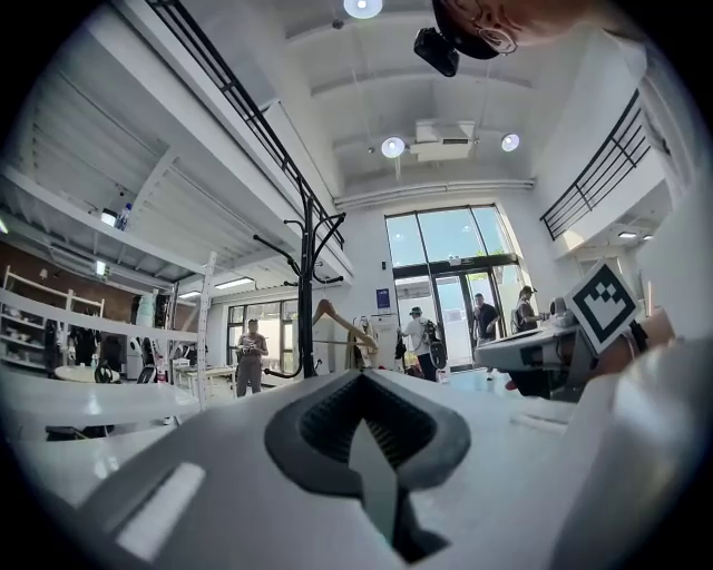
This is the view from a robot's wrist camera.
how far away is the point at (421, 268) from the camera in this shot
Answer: 3.86 m.
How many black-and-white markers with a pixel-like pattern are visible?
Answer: There is one such marker visible.
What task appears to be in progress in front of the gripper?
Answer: The task appears to involve handling a clothes hanger near a black coat stand.
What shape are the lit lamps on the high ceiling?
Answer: The lit lamps on the high ceiling are round.
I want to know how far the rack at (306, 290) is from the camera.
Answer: 0.55 m.
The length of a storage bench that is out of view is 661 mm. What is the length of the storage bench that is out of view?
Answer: The storage bench is 661 mm long.
